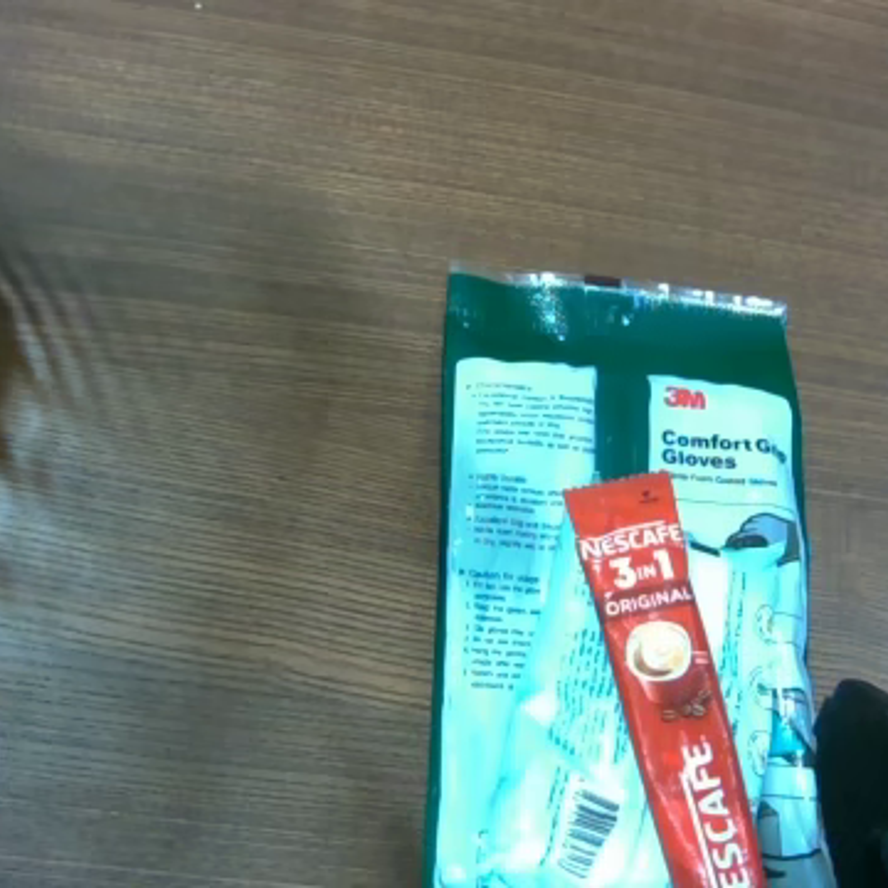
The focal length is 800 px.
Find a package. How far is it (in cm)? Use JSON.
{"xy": [605, 494], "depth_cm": 23.9}
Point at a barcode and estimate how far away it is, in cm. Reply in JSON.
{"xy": [585, 834], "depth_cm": 22.0}
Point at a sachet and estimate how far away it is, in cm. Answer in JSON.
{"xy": [667, 667], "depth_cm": 22.1}
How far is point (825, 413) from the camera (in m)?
0.315
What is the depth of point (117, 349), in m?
0.291
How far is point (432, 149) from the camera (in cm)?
33.6
